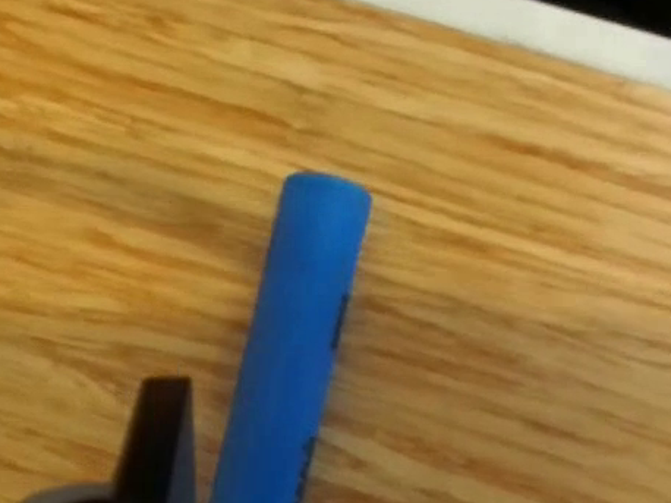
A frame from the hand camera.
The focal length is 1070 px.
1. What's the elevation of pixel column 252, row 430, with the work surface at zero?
approx. 21 mm
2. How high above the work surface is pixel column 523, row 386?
approx. 0 mm
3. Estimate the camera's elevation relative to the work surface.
approx. 214 mm
